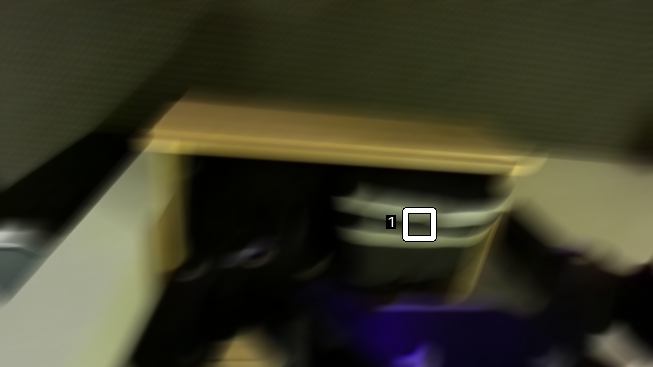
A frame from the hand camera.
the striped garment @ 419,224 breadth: 24.6 cm
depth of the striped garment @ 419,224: 63.9 cm
